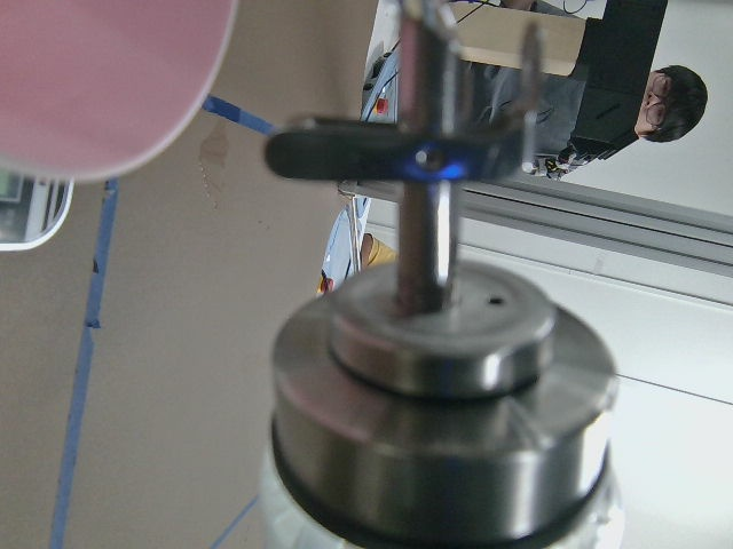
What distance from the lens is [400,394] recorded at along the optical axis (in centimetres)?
12.2

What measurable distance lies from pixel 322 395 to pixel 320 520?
3.0cm

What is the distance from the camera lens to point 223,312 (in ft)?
1.36

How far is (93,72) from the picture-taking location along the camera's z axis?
0.305 feet

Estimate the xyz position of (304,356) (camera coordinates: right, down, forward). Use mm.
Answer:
(-17, 22, 142)

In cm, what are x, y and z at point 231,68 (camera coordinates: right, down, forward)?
(-8.7, -13.1, 33.9)

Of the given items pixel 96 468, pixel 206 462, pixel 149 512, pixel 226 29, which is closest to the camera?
pixel 226 29

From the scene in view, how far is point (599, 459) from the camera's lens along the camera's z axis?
0.438 feet

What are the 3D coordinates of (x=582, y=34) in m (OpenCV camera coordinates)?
(0.461, -0.512, 1.136)

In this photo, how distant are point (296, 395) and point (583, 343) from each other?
0.08 meters

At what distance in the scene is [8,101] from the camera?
82 millimetres

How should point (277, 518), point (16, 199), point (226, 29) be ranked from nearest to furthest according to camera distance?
point (226, 29) < point (277, 518) < point (16, 199)

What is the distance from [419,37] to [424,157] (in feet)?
0.08

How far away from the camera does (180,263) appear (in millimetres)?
335

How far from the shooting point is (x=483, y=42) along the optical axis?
3.879 ft

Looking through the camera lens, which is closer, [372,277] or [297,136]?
[297,136]

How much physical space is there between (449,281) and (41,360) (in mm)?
202

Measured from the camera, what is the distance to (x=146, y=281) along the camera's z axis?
0.30m

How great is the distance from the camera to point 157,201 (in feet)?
0.97

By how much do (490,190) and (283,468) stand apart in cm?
49.1

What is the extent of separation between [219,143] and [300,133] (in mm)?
256

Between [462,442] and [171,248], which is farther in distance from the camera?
[171,248]

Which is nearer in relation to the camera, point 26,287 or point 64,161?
point 64,161
